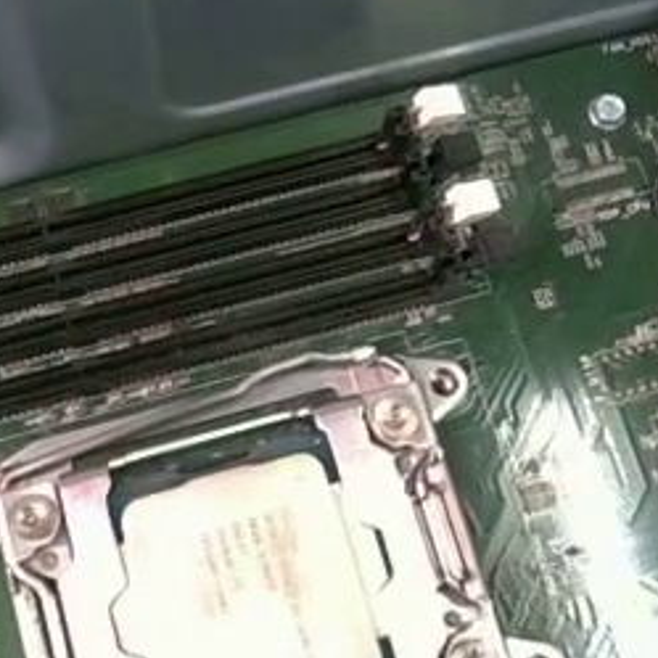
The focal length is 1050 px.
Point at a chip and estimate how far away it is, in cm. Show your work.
Position in the image: (239, 553)
Edge pixels: (121, 633), (355, 560)
Span in the image = √((355 − 121)² + (633 − 560)²) = 245 px
True span ≈ 4.4 cm
Depth = focal length × true span ÷ span in the image = 1050 × 4.4 ÷ 245 = 18.9 cm
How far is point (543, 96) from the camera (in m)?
0.221
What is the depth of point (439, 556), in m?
0.191
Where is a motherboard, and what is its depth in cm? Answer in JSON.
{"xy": [490, 426], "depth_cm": 20.3}
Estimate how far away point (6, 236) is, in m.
0.206
